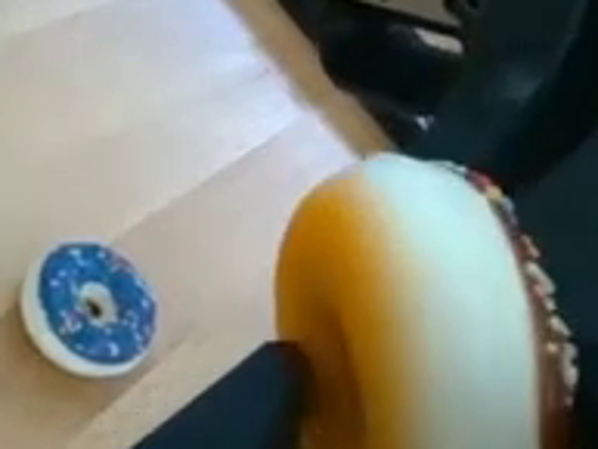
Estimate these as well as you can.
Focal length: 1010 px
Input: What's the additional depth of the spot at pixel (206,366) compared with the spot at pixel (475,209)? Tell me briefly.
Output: Around 294 millimetres deeper.
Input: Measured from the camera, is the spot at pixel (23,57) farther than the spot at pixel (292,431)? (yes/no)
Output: Yes.
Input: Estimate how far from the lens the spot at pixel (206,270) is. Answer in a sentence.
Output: It's roughly 414 millimetres from the lens.
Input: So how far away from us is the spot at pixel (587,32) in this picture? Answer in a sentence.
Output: It's roughly 140 millimetres from the lens.
